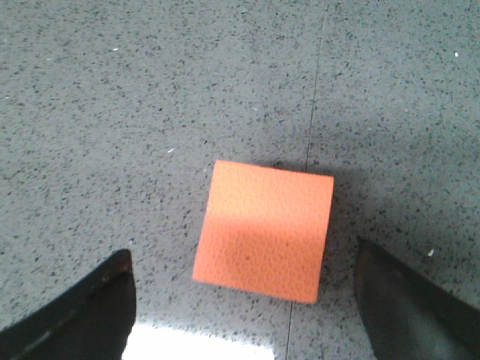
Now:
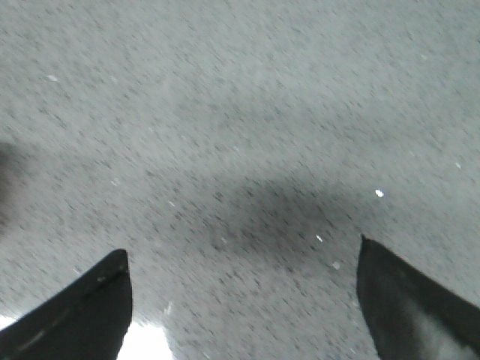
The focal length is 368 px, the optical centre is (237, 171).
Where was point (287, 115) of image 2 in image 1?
[360, 70]
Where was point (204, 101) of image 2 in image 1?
[262, 61]
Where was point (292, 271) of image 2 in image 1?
hidden
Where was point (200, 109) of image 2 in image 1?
[257, 70]
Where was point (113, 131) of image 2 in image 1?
[168, 98]
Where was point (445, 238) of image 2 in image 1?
out of view
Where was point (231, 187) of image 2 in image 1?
[291, 153]
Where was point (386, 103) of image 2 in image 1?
out of view
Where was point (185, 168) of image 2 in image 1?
[240, 133]
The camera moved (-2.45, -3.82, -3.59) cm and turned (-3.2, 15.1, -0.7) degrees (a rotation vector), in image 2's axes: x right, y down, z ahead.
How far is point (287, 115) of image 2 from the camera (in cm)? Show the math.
Same point in image 1: (360, 70)
Lens distortion: small
With the camera's turn undone = (360, 70) rotated by (3.2, -15.1, 0.7) degrees = (261, 54)
Disparity in y = 54 - 115 = -61 px
Pixels from centre = 54 - 171 = -117 px
Depth = (focal length * move down - pixels from centre * move ahead) / disparity = (368 * (-3.82) - (-117) * (-3.59)) / (-61) = (-1405.76 - 420.03) / (-61) = -1825.79 / (-61) = 29.9 cm
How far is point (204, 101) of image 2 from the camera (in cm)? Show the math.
Same point in image 1: (262, 61)
Lens distortion: small
With the camera's turn undone = (262, 61) rotated by (3.2, -15.1, 0.7) degrees = (165, 36)
Disparity in y = 36 - 101 = -65 px
Pixels from centre = 36 - 171 = -135 px
Depth = (focal length * move down - pixels from centre * move ahead) / disparity = (368 * (-3.82) - (-135) * (-3.59)) / (-65) = (-1405.76 - 484.65) / (-65) = -1890.41 / (-65) = 29.1 cm
